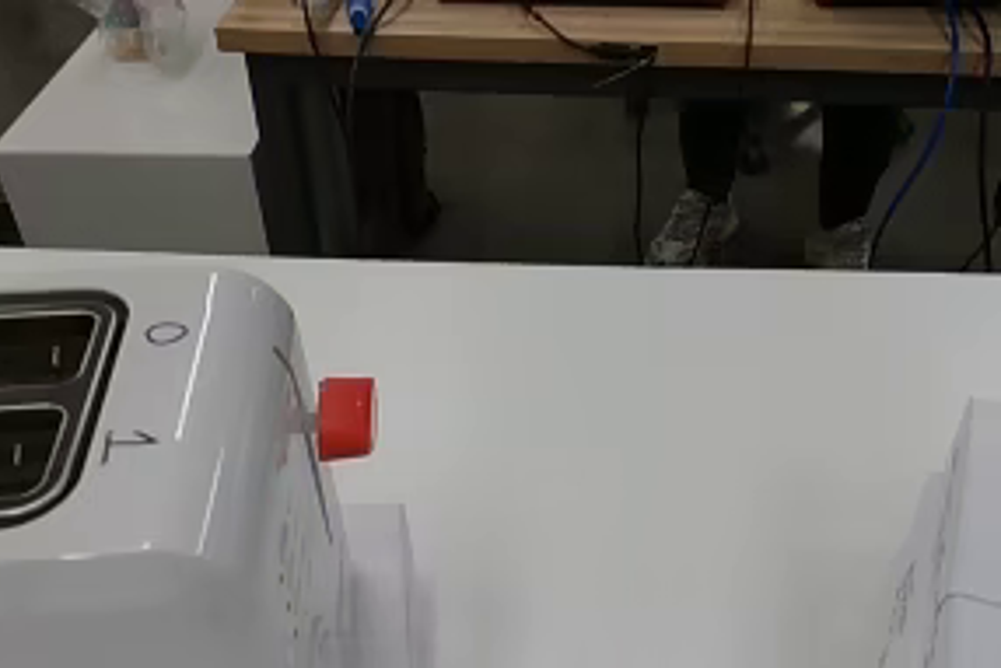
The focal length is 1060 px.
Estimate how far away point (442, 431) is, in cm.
65.4
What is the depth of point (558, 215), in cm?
223.8
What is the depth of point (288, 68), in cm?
135.8
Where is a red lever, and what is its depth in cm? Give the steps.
Position in the image: (344, 410)
Edges: (348, 379), (348, 456)
Size in pixels = 456 - 379 = 77 px
Actual size ~ 2.8 cm
Depth = focal length * actual size / size in pixels = 1060 * 2.8 / 77 = 38.5 cm
